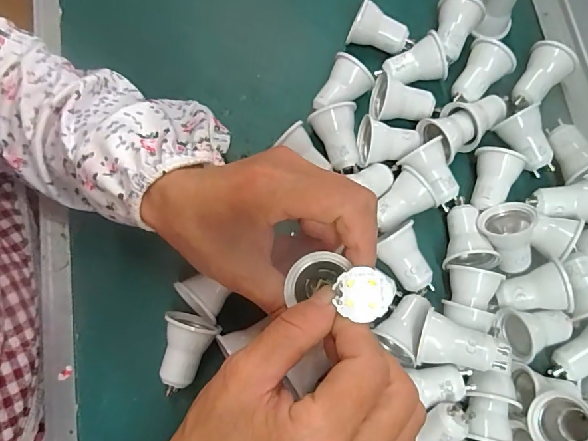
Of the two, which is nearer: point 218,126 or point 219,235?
point 219,235

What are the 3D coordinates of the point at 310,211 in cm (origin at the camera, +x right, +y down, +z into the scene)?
(0.7, -0.3, 18.2)

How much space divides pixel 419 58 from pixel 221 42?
0.488 feet

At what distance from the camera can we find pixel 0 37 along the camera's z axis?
10.69 inches

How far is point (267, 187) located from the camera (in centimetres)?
18.3

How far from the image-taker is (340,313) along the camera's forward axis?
177 millimetres

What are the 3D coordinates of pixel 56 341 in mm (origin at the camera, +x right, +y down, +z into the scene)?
(-150, 77, 280)

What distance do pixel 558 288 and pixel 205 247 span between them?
21.0 cm

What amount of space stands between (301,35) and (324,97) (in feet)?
0.218

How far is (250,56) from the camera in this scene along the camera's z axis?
343mm

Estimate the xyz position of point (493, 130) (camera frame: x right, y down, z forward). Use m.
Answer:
(0.138, -0.061, 0.306)

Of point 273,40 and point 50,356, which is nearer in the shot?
point 50,356

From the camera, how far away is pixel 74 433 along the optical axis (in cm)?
26.5

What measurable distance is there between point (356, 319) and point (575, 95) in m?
0.274

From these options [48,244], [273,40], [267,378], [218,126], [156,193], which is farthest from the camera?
[273,40]

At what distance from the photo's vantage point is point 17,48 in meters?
0.275

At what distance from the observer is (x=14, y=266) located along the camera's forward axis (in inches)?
11.83

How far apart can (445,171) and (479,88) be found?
72 mm

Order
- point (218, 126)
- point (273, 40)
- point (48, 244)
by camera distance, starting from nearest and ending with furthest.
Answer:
1. point (218, 126)
2. point (48, 244)
3. point (273, 40)

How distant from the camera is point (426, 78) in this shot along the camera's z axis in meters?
0.324

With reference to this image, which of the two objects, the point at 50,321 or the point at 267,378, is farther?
the point at 50,321

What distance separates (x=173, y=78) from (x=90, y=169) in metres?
0.131

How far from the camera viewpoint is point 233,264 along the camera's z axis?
8.08 inches
